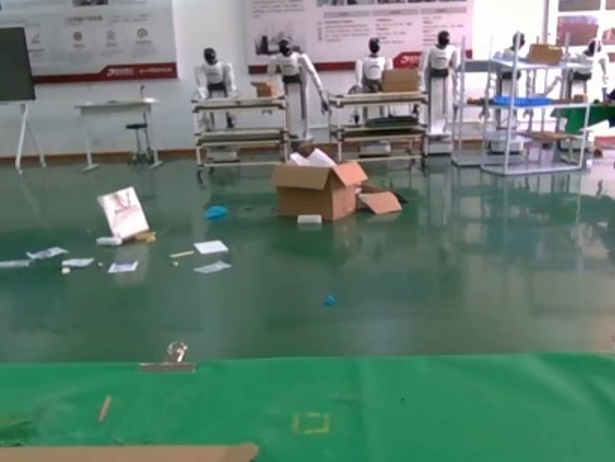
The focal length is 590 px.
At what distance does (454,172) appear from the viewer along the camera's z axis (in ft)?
21.212

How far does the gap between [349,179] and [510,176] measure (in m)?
2.725

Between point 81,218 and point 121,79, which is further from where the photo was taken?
point 121,79

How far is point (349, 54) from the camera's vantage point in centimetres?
695.0

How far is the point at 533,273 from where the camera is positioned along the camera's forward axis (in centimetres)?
363.8

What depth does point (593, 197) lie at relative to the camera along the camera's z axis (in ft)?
18.060

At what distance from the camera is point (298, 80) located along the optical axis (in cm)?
688.2

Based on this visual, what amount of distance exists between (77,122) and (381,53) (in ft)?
11.886

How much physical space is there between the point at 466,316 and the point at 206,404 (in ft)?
8.444

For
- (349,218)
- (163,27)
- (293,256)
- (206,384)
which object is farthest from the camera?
(163,27)

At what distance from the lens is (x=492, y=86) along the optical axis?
661.1 cm

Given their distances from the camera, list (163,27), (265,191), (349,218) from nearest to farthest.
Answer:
1. (349,218)
2. (265,191)
3. (163,27)

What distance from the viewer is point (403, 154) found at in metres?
7.005

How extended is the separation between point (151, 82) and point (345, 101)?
224.7 centimetres

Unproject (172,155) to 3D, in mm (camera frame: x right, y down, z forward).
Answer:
(-1647, -911, 7295)

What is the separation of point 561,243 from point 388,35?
3678 mm

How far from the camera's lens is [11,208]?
5292 mm

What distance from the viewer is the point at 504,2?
6569 mm

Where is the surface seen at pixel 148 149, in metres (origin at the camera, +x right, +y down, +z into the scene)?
(-1.867, -0.947, 7.025)

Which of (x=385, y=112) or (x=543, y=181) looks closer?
(x=543, y=181)

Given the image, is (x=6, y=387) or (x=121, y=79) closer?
(x=6, y=387)

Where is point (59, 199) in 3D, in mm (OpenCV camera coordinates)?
(-2303, -289, 5548)

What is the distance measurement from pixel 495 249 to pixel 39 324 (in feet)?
9.527
